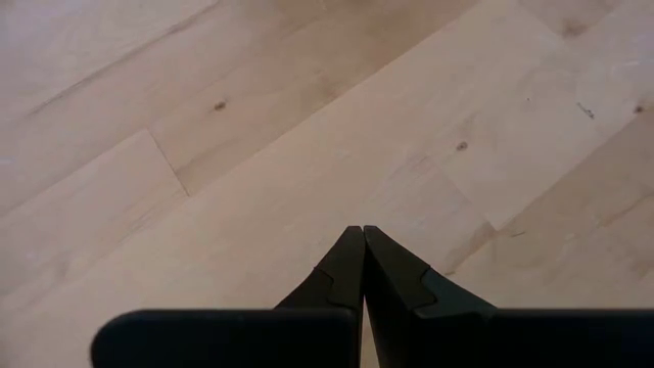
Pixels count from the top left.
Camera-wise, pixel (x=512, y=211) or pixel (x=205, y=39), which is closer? pixel (x=512, y=211)
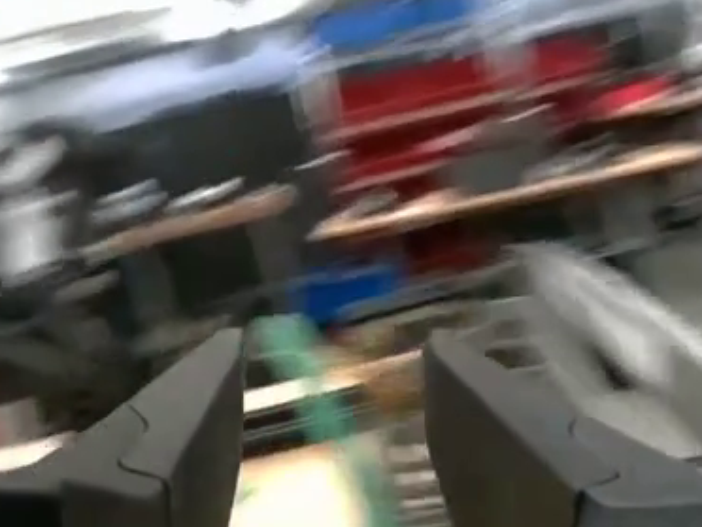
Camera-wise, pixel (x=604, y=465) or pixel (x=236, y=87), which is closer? pixel (x=604, y=465)
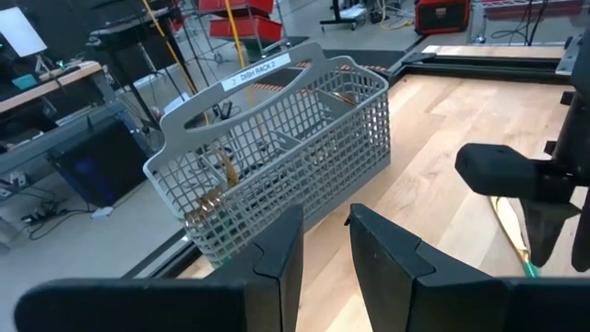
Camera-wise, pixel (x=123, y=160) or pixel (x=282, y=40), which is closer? pixel (x=123, y=160)
